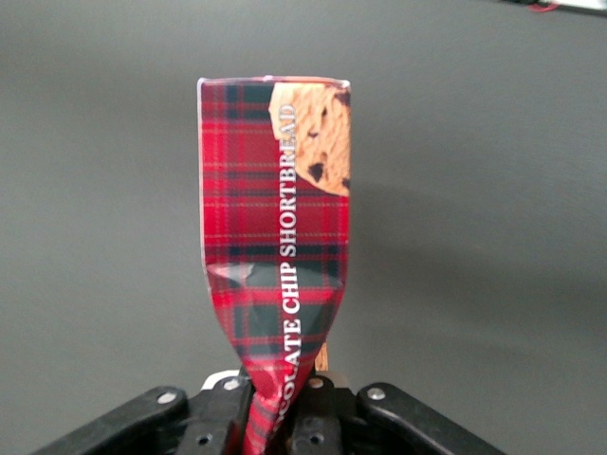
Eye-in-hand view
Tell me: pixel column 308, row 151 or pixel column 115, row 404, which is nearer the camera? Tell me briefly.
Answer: Closer: pixel column 308, row 151
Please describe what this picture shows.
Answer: A black gripper holds a crumpled red tartan package of chocolate chip shortbread against a plain grey background.
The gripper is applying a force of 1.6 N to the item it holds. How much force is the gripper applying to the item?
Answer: 1.6 N.
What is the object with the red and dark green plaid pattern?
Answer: It is a package of chocolate chip shortbread.
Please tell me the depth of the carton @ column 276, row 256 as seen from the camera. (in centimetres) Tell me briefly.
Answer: Close to 9.6 centimeters.
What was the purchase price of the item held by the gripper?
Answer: The photo does not show this.
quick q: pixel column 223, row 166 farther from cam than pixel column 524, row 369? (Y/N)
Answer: N
